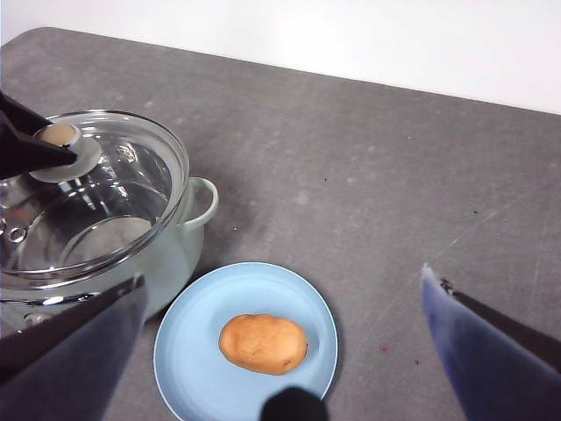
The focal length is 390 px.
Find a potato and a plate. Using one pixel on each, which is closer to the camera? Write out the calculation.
Potato: at (262, 343), depth: about 40.4 cm
Plate: at (202, 334), depth: about 46.2 cm
Compare the depths: 40.4 < 46.2
Closer: potato
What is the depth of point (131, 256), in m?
0.379
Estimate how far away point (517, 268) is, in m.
0.518
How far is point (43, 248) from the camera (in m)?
0.489
